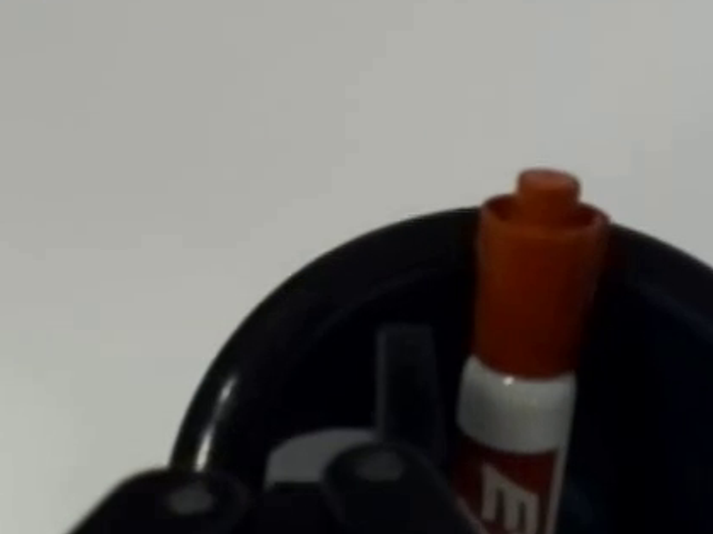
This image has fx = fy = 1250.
Depth-wise, of the spot at pixel (136,55) and the spot at pixel (417,364), the nearer is the spot at pixel (417,364).
From the camera's viewpoint, the closer of the spot at pixel (655,24) and the spot at pixel (101,528) is the spot at pixel (101,528).
The camera sees the spot at pixel (39,176) at a depth of 11.4in.
The distance from the camera to the spot at pixel (266,237) is 11.4in.
In the real scene, the spot at pixel (708,184) and the spot at pixel (655,24) are separated by 1.9in, point to point.
The camera is separated from the spot at pixel (708,184) by 12.0in.
